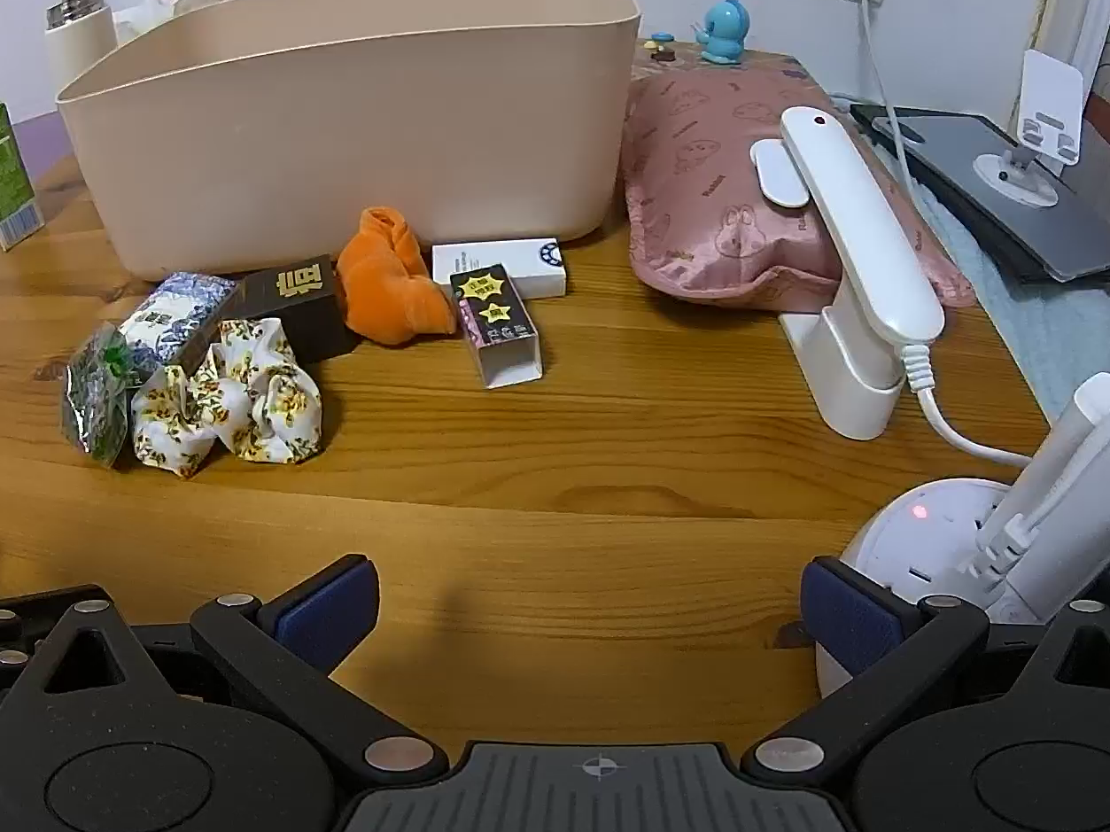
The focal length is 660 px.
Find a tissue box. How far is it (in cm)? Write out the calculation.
Location: (501, 336)
Edges: (464, 335), (529, 317)
Size in pixels = sqrt((529 - 464)^2 + (335 - 317)^2) = 67 px
Physical size: about 2.5 cm
Distance from the camera = focal length * physical size / size in pixels = 660 * 2.5 / 67 = 24.6 cm
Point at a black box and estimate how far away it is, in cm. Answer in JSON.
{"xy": [299, 292], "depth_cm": 23.9}
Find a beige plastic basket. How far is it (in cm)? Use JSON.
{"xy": [461, 100], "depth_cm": 24.4}
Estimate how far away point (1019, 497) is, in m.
0.15
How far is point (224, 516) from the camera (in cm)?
20.1
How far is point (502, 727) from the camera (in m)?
0.16
